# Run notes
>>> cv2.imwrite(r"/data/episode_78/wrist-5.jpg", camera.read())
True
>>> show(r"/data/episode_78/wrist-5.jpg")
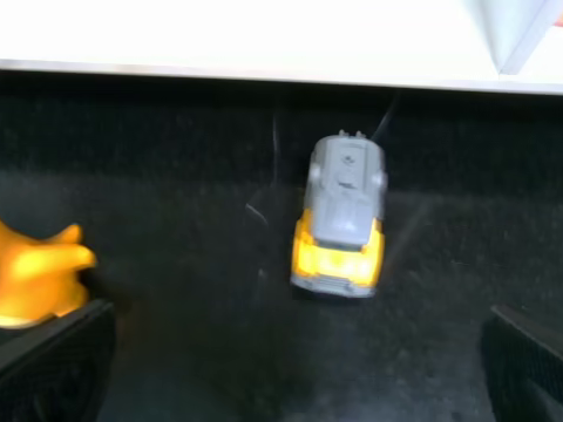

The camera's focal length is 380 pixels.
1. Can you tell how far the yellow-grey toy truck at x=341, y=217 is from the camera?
24.9 cm
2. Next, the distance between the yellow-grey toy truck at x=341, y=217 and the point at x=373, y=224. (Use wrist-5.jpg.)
2.2 cm
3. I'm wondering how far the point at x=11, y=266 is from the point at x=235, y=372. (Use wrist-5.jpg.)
15.5 cm
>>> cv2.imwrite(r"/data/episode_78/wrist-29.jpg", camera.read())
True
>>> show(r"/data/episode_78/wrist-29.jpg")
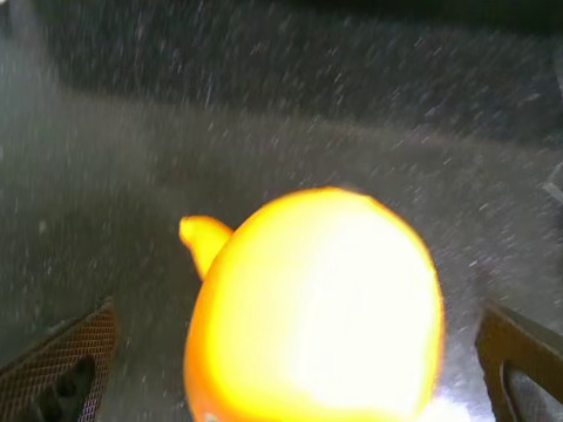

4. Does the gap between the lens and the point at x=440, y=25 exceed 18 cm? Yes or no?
yes
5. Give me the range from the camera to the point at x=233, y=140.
23.4 cm
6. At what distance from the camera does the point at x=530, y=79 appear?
25.8 cm
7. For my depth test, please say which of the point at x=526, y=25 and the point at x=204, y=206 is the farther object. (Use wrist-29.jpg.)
the point at x=526, y=25
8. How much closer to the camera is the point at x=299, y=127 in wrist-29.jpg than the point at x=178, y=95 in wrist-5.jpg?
14.9 cm
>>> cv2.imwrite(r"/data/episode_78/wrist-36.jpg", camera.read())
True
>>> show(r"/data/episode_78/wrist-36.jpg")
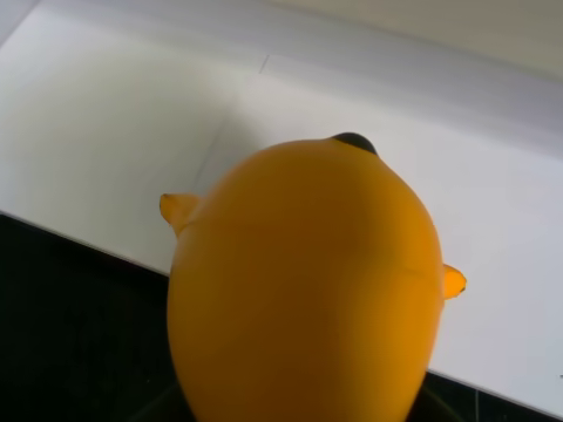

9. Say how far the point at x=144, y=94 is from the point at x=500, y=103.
23.1 cm
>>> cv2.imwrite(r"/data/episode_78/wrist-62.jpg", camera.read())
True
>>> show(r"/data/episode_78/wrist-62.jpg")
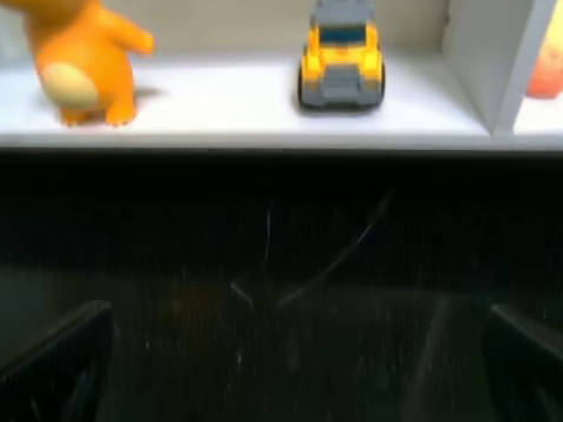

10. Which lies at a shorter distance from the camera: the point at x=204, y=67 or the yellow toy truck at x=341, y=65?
the yellow toy truck at x=341, y=65
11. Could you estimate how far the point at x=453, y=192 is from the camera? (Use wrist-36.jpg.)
22.1 cm
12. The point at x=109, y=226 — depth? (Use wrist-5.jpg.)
31.7 cm
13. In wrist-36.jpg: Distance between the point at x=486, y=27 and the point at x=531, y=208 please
12.0 cm
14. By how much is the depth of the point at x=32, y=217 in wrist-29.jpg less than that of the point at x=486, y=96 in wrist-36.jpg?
3.8 cm
